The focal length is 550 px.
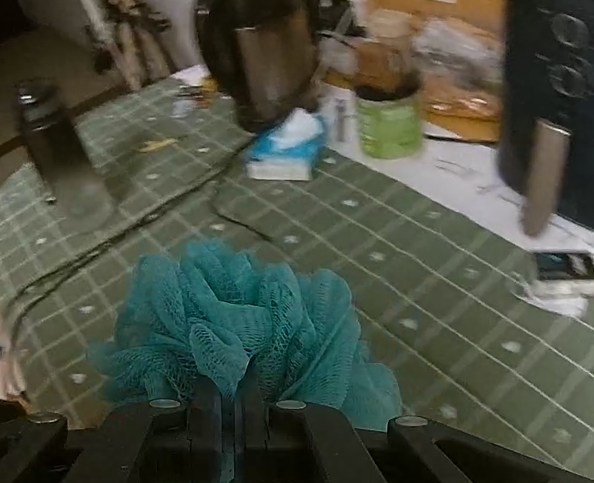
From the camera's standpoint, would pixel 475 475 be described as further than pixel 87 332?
No

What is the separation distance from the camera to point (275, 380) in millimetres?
137

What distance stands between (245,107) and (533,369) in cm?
56.7

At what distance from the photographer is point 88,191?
708 millimetres

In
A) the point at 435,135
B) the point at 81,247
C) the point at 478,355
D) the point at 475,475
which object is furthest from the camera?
the point at 435,135

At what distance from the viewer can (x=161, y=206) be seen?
0.742 meters

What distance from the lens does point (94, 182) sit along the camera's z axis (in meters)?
0.706

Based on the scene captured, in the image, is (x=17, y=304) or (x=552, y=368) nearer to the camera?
(x=552, y=368)

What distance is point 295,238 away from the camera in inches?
25.46

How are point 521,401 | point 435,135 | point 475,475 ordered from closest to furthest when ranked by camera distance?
point 475,475
point 521,401
point 435,135

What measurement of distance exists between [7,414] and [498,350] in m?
0.416

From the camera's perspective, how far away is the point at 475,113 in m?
0.774

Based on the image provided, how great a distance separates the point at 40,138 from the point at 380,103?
421mm

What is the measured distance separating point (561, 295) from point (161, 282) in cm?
47.1

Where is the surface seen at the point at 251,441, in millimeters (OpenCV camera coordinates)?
(-8, 38, 100)

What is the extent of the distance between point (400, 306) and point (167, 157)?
0.465 m

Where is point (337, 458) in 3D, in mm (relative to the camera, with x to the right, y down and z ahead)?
(7, 34, 82)

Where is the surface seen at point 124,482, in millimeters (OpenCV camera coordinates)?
(-24, 34, 71)

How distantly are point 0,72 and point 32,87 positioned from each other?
349.9 centimetres

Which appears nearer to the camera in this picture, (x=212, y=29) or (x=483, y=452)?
(x=483, y=452)

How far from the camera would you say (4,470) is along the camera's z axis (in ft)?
0.227

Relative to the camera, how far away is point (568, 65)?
47.6 cm

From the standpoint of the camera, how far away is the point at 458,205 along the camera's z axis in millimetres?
648
